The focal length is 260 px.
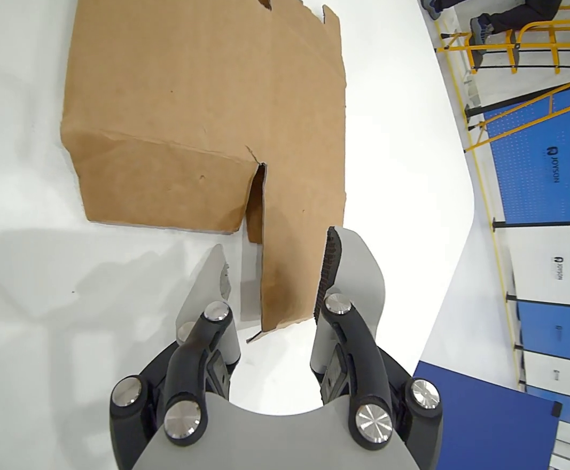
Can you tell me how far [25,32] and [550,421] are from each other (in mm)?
833

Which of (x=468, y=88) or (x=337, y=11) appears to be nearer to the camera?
(x=337, y=11)

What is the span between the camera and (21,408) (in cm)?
9.1

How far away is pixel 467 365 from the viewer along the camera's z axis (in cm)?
243.8

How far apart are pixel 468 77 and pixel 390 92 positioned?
2.823m

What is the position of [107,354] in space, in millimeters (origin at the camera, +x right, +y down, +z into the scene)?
(-80, 53, 110)

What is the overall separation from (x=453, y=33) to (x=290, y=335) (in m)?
2.974

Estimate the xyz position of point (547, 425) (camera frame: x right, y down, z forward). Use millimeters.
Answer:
(510, 367, 431)

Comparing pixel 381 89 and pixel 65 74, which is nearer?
pixel 65 74

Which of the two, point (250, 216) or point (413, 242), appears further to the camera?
point (413, 242)

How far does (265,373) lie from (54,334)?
0.367 ft

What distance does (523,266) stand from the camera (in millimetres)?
3103

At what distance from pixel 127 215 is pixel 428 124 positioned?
0.340m

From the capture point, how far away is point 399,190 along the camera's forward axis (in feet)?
0.882

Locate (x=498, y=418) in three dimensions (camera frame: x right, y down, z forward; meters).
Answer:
(0.445, 0.384, 0.485)

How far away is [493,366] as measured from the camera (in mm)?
3106

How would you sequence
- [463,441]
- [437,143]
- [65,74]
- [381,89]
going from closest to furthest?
1. [65,74]
2. [381,89]
3. [437,143]
4. [463,441]

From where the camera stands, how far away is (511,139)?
234.7cm

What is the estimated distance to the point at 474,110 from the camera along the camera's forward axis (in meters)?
2.352

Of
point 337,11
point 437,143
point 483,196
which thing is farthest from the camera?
point 483,196

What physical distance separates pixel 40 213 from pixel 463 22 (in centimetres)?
300.6

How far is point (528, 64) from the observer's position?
1.858 m

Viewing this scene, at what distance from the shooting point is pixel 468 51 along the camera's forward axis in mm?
1778
